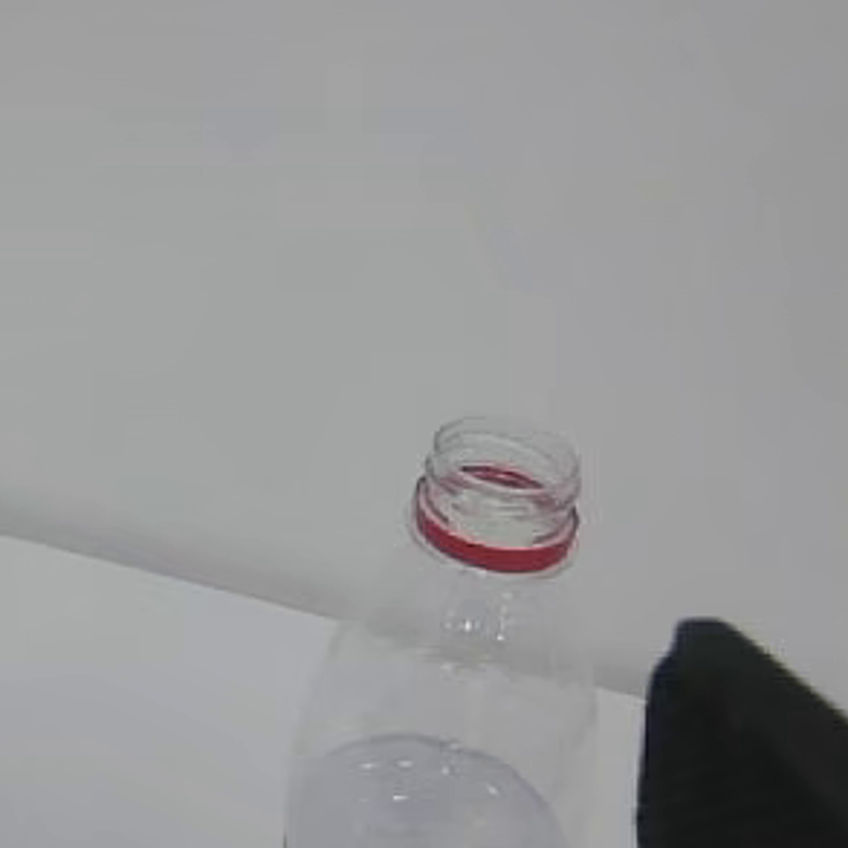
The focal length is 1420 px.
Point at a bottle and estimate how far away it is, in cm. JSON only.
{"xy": [441, 765], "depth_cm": 28.0}
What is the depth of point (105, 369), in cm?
58.6
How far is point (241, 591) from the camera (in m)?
0.616
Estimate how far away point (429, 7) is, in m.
0.485
